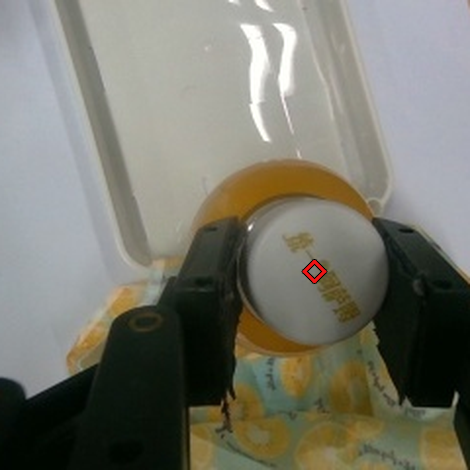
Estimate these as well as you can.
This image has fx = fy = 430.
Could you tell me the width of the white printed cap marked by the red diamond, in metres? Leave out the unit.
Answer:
0.032
